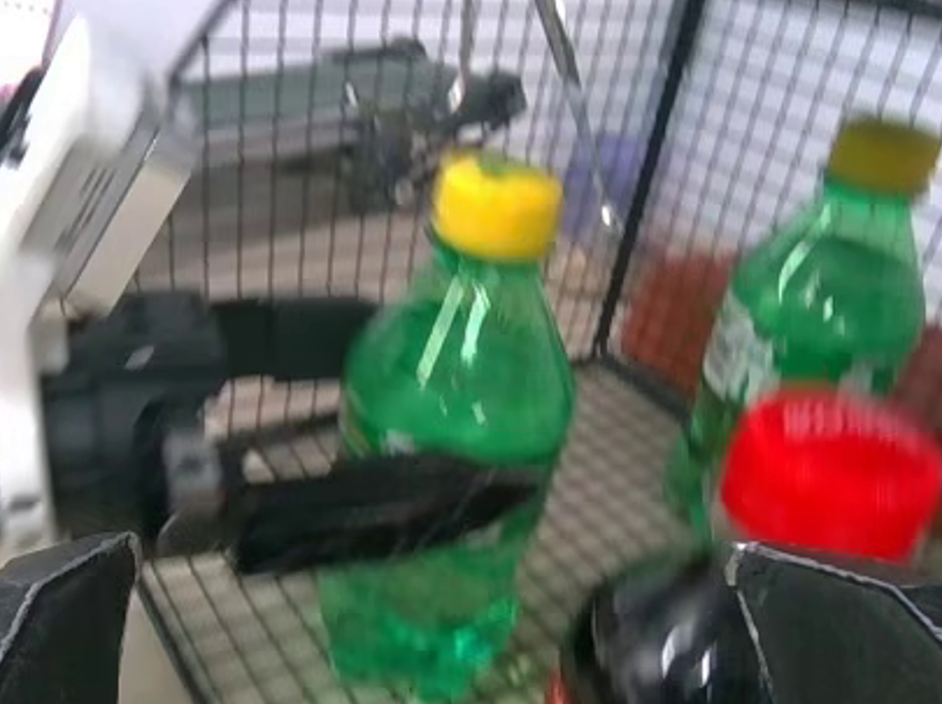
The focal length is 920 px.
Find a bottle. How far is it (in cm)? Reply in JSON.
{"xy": [824, 307], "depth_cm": 28.7}
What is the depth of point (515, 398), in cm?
22.4
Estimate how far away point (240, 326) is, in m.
0.25
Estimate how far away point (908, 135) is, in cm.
27.3
